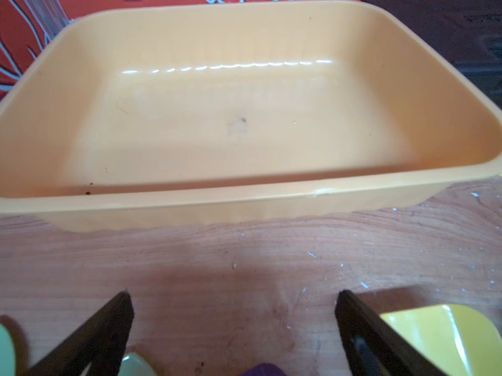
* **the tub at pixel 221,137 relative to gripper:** Left 11 mm; up 27 mm; forward 156 mm.
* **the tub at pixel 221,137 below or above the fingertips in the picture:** Above.
